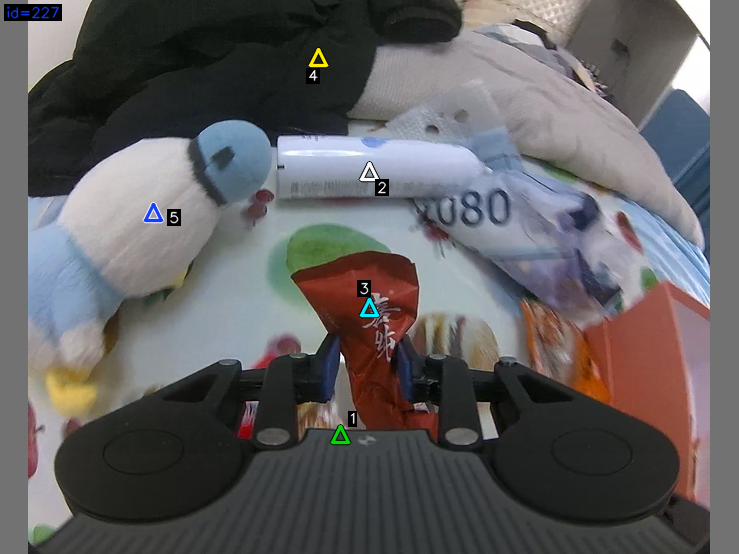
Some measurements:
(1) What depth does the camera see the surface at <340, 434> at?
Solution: The surface at <340, 434> sits about 6.1 cm away.
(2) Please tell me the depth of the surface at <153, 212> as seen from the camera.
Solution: Depth: 15.3 cm.
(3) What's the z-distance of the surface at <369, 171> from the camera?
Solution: Approximately 27.3 cm.
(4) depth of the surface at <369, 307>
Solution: Around 13.3 cm.
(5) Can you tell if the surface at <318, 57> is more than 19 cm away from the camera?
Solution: yes
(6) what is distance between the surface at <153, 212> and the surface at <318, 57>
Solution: About 27.9 cm, straight-line.
